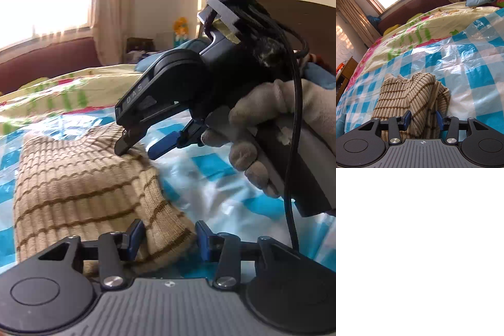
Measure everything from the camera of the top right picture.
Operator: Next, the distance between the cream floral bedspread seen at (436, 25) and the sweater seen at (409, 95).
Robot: about 14.3 in
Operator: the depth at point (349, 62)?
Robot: about 48.9 in
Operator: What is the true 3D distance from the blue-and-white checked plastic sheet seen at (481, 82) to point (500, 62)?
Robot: about 3.3 in
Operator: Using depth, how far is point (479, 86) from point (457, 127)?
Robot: about 5.2 in
